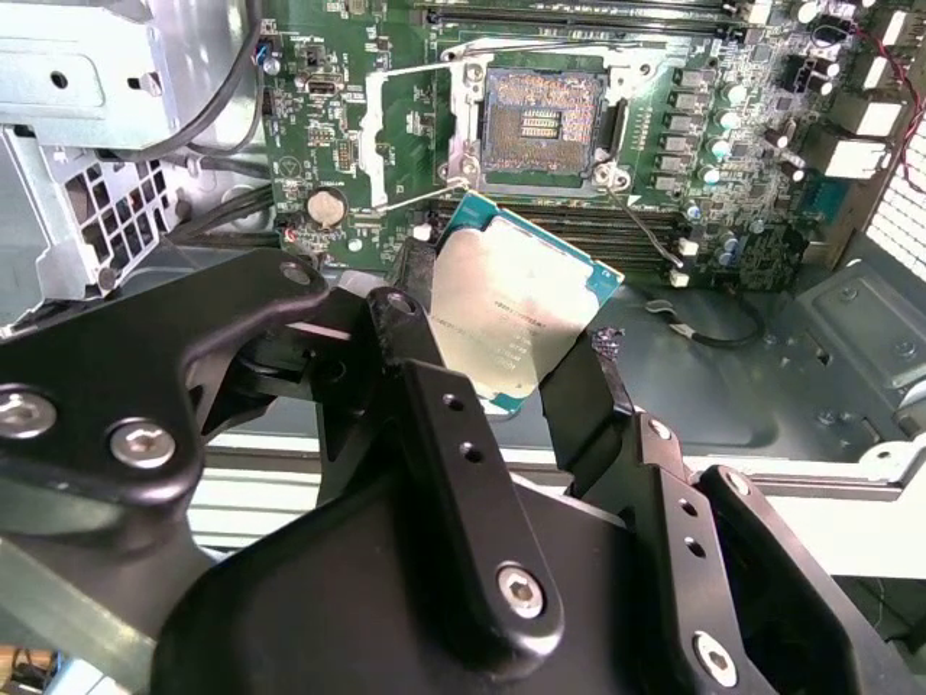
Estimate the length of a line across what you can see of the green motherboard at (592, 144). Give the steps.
Real size ~ 30.2 cm
Endpoints: (268, 144), (886, 144)
Size in the image = 886 - 268 = 618 px
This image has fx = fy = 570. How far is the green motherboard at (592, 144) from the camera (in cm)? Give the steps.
Distance = focal length * real size / size in the image = 570 * 30.2 / 618 = 27.9 cm
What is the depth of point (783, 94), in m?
0.28
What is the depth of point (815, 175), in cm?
30.0
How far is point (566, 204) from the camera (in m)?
0.32
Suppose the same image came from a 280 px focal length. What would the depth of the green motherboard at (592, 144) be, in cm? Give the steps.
Distance = focal length * real size / size in the image = 280 * 30.2 / 618 = 13.7 cm
